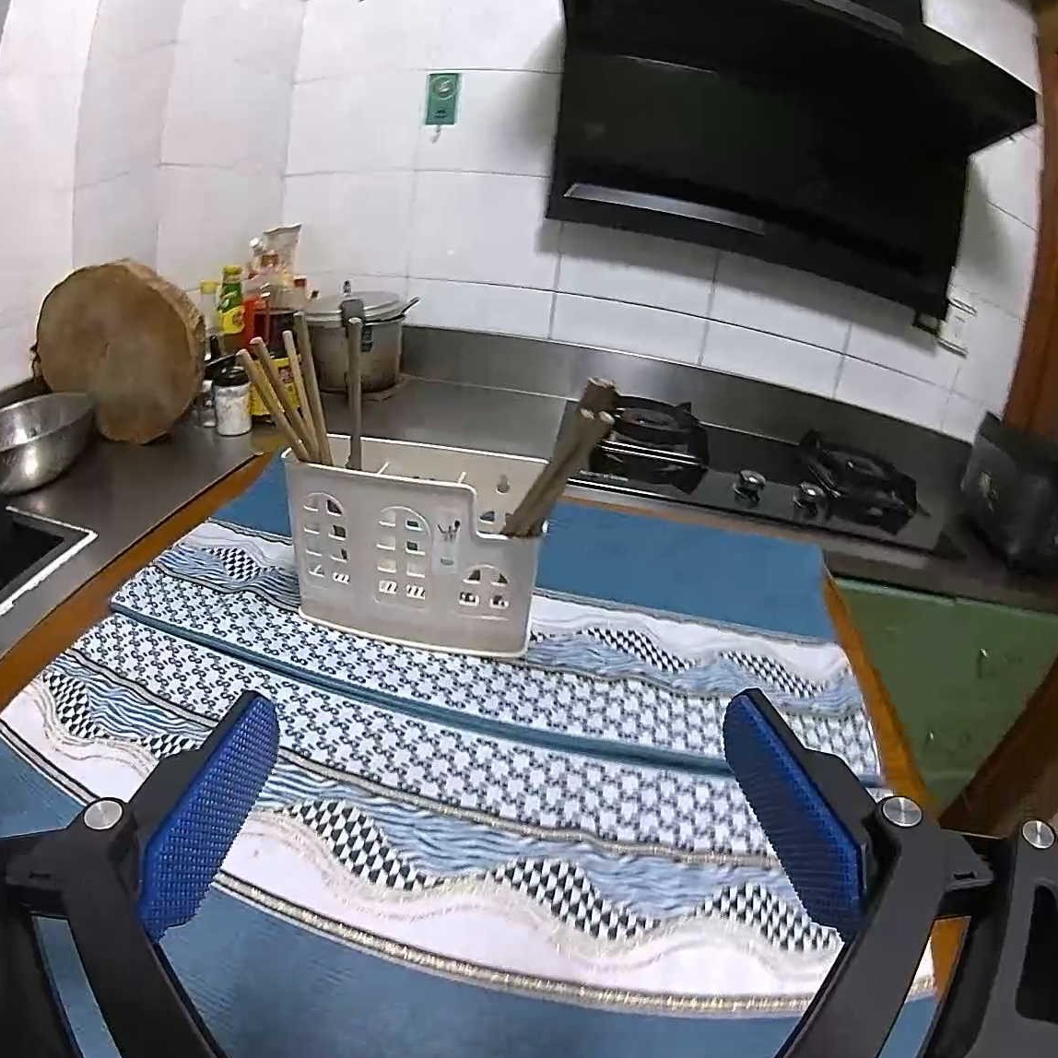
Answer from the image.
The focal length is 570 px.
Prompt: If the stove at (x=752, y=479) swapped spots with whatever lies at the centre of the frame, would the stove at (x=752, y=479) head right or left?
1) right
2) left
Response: 2

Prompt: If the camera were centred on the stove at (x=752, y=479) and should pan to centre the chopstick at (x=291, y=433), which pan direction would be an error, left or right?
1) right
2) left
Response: 1

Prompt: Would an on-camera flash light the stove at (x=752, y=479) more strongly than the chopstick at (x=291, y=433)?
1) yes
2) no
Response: 2

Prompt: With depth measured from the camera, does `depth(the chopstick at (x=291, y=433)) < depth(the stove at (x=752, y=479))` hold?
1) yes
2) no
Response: 1

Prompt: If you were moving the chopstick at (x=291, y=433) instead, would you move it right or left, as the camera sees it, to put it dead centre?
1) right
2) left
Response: 1

